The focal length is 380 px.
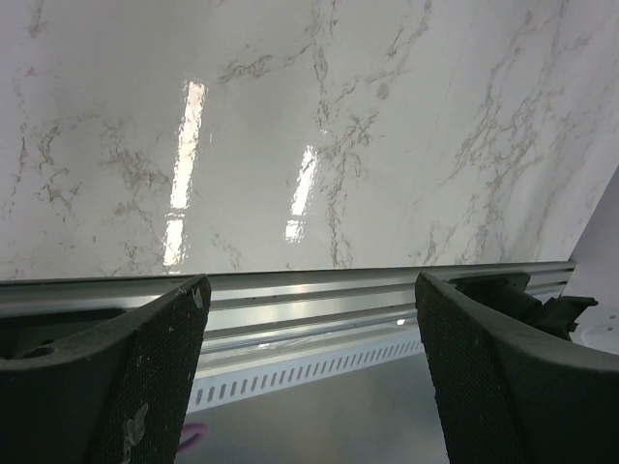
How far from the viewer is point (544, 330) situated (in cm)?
47.8

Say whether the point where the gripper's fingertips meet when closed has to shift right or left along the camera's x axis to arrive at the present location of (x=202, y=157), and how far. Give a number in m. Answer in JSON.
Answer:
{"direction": "left", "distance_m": 0.074}

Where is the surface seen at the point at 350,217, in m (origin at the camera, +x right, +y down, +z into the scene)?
(0.033, -0.015, 0.354)

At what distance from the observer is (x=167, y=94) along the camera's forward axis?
0.227 meters

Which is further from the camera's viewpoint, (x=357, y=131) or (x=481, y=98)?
(x=481, y=98)

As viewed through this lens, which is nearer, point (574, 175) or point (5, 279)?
point (5, 279)

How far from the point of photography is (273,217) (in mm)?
307

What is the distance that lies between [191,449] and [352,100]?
354 mm

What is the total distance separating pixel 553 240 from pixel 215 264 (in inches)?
23.52

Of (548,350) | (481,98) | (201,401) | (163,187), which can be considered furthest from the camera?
(481,98)

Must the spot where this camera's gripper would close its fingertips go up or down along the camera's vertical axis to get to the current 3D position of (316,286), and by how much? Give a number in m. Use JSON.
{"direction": "down", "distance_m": 0.033}

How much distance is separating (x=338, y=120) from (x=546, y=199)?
422 mm

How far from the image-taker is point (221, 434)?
14.82 inches

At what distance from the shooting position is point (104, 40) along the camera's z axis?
200mm

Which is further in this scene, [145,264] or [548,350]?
[145,264]

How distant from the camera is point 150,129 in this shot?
0.230 m

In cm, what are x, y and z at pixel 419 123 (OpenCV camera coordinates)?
(9.7, -10.3, 35.2)

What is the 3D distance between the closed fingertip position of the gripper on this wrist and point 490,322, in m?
0.072

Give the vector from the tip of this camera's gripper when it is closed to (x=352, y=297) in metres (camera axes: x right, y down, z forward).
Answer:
(0.041, 0.050, 0.255)

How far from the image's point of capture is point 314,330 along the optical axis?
39.0 centimetres

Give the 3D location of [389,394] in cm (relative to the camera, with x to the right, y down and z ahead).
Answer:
(10.5, 23.1, 53.7)

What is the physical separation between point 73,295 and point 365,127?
0.250m

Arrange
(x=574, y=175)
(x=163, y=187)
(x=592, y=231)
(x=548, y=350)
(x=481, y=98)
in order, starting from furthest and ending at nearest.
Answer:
(x=592, y=231), (x=574, y=175), (x=481, y=98), (x=163, y=187), (x=548, y=350)

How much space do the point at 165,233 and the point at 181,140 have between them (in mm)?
66

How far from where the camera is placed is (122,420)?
8.3 cm

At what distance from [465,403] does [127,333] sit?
0.287ft

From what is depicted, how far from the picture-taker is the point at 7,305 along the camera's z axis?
0.732 feet
